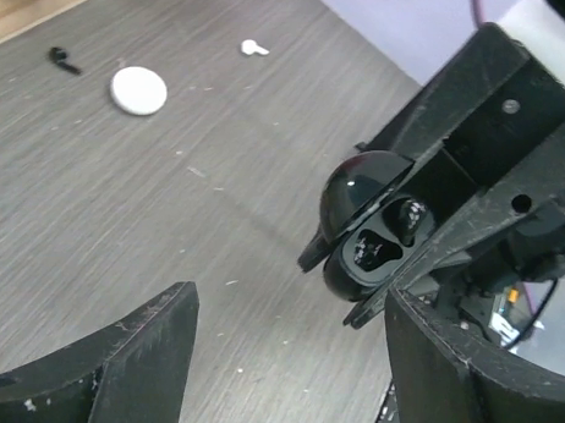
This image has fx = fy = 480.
Q: Teleop here, how wide is the white disc at (x=138, y=88) so I can set the jaws, in centimetres?
A: 5.2
Q: Report the depth value at the small black earbud at (x=64, y=61). (Unit: centimetres)
A: 43.8
